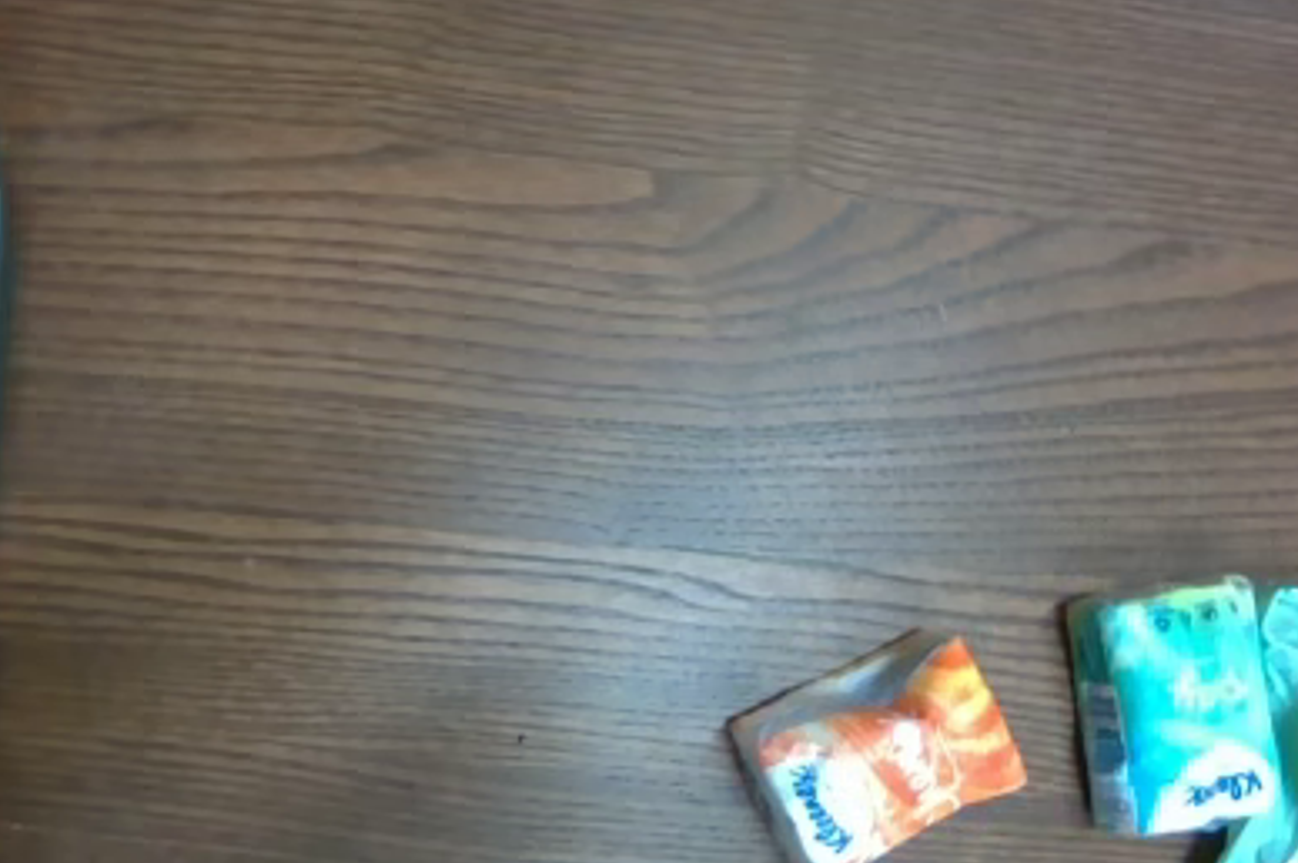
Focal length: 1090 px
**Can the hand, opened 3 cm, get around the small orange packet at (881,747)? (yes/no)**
no

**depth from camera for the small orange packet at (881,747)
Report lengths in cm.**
32 cm

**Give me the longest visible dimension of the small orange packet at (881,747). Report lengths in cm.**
8 cm

